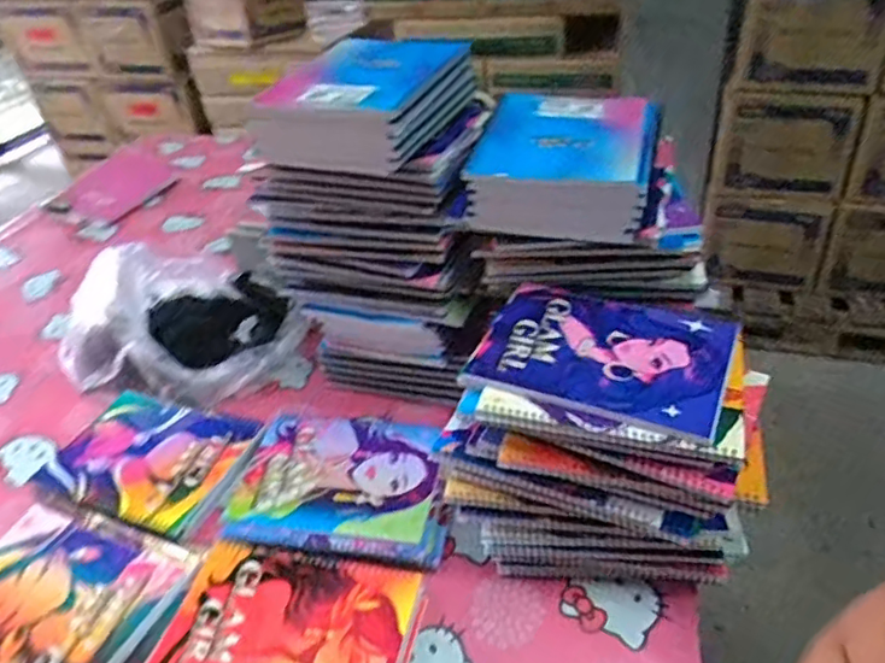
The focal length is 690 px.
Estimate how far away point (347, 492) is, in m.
0.680
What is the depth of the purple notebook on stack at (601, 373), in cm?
58.8
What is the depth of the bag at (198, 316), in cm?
86.9
